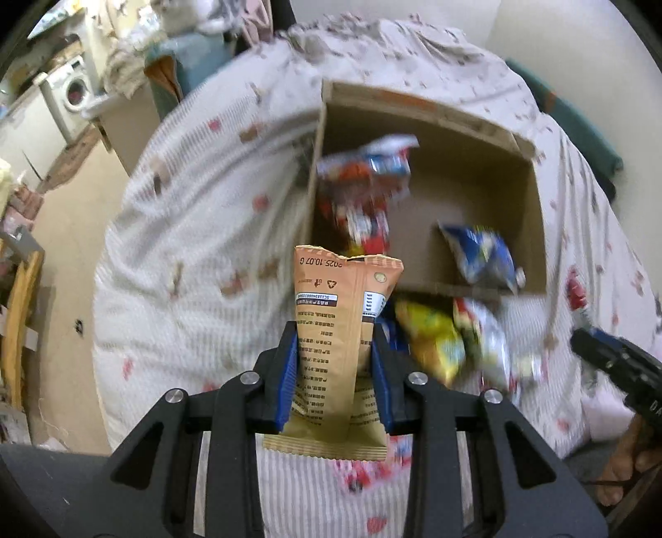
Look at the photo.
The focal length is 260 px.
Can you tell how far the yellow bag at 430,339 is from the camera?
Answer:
21.8 cm
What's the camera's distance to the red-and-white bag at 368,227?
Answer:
25.6 cm
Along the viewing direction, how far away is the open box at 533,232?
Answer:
24.7 cm
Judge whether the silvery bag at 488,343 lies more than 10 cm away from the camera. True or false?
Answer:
true
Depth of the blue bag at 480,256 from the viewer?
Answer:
25.5 cm
